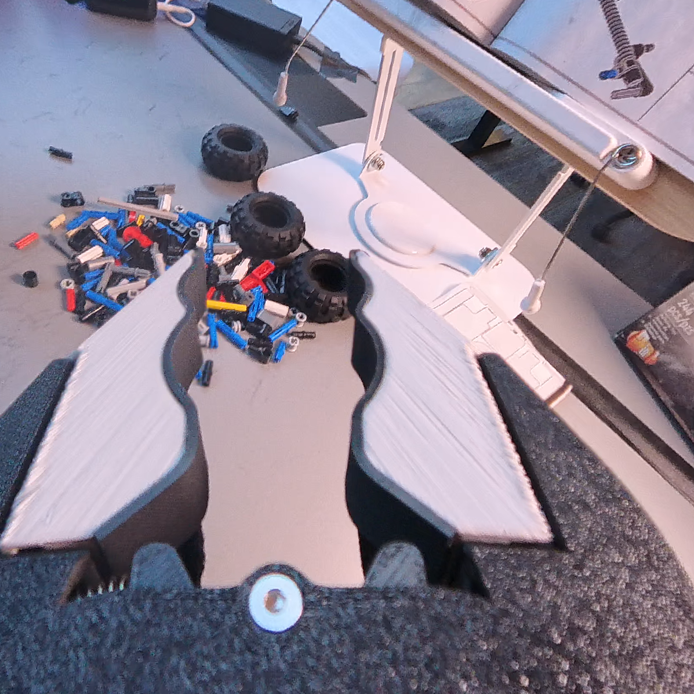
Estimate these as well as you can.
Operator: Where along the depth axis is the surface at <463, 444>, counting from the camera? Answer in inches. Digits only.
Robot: 3.2
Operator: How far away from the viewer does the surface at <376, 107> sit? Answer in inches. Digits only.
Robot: 14.1
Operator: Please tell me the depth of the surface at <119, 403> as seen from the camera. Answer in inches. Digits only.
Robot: 3.1
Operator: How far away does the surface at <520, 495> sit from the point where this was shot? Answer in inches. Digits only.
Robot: 2.9
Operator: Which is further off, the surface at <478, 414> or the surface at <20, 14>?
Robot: surface at <20, 14>
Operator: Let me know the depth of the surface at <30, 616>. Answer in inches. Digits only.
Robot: 2.1
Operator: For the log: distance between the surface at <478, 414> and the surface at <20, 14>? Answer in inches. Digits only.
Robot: 22.7
